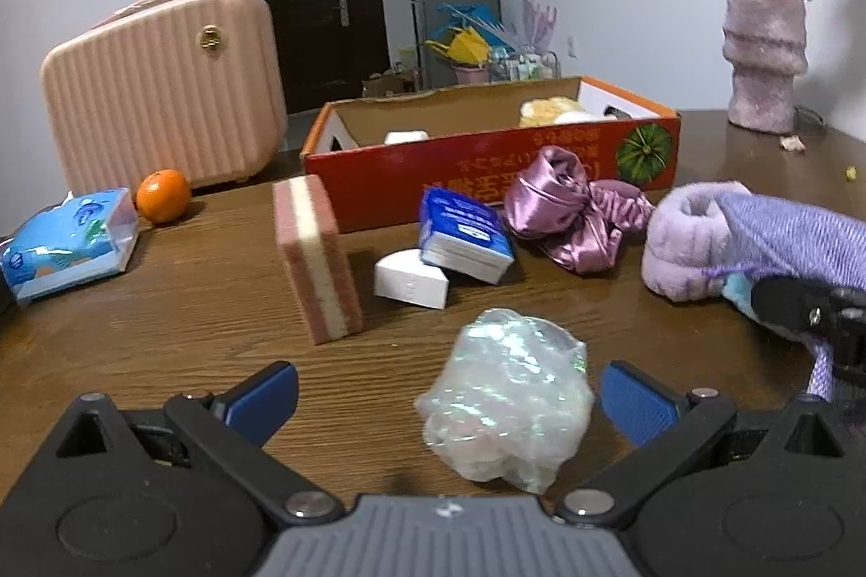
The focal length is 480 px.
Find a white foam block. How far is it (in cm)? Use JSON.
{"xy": [402, 277], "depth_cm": 28.2}
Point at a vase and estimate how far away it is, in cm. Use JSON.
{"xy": [764, 27], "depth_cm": 49.4}
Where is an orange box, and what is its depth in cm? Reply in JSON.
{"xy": [477, 148], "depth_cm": 36.5}
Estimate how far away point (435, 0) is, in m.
2.73
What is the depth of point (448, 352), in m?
0.25
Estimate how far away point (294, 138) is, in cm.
370.6
